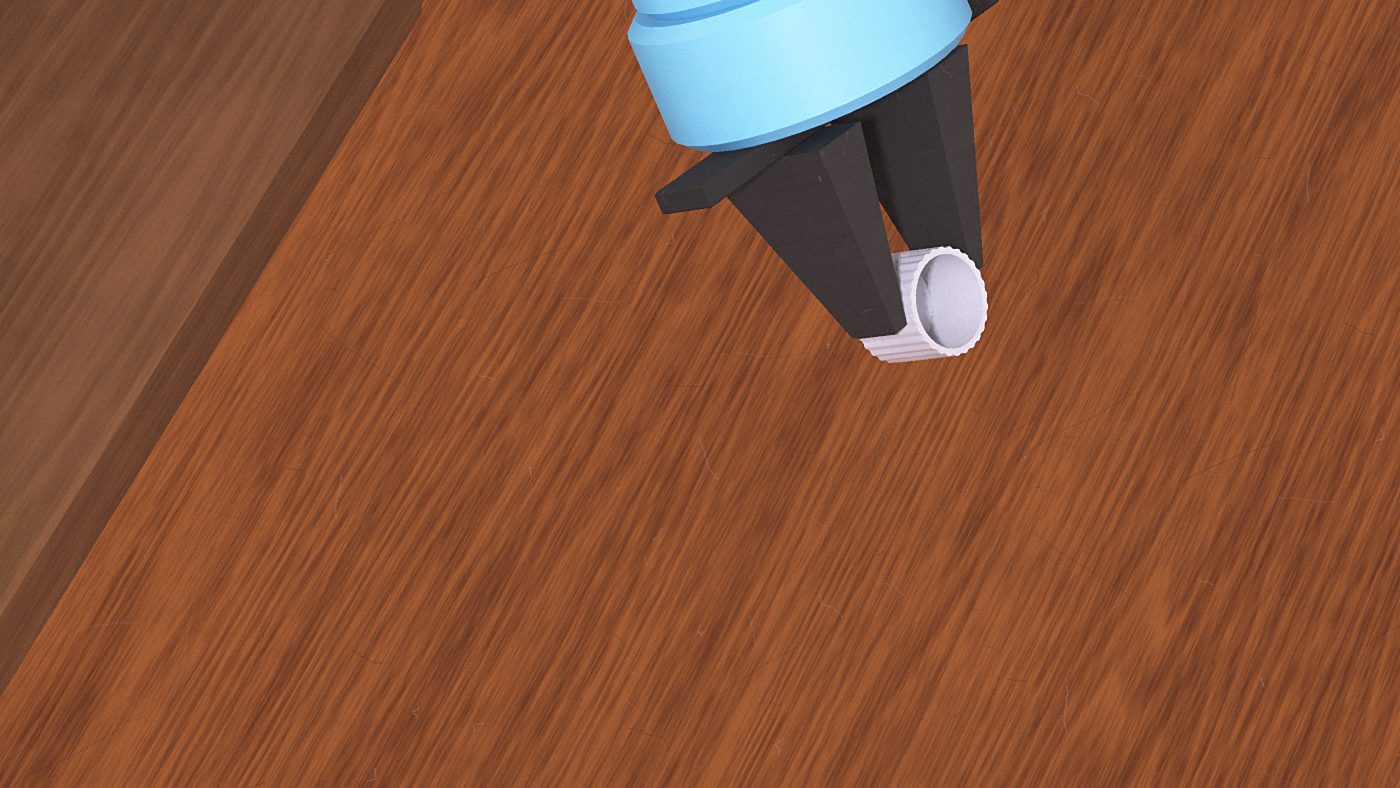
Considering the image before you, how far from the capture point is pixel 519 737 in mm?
2581

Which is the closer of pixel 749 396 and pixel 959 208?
pixel 959 208

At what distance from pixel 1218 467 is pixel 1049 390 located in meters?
0.087

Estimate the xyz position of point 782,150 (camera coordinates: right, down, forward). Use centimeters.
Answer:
(2.0, -5.9, 147.2)

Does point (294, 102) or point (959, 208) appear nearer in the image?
point (959, 208)

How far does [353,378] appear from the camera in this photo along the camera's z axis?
8.942 ft

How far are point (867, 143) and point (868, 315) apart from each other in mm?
48

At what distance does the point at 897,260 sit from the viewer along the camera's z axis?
150.7 centimetres

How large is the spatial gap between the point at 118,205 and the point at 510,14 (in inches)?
48.57

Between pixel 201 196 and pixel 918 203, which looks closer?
pixel 918 203

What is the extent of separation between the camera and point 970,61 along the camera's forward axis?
9.388ft

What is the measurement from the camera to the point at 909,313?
58.94 inches

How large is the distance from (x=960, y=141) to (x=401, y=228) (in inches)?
51.22

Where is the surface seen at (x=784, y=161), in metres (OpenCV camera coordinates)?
(0.021, -0.057, 1.474)

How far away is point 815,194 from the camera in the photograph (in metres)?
1.476

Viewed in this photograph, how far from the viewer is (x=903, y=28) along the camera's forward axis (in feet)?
4.789

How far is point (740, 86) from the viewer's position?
1458 millimetres
